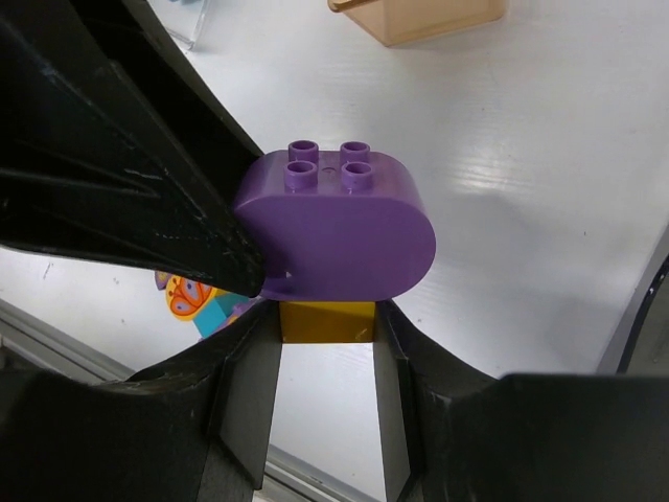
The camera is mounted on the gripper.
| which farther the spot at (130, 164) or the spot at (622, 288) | spot at (622, 288) |
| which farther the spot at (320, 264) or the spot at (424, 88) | spot at (424, 88) |
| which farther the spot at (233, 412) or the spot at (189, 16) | spot at (189, 16) |
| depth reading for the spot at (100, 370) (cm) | 42 |
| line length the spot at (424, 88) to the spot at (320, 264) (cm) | 17 |
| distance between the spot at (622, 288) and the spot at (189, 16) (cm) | 36 |
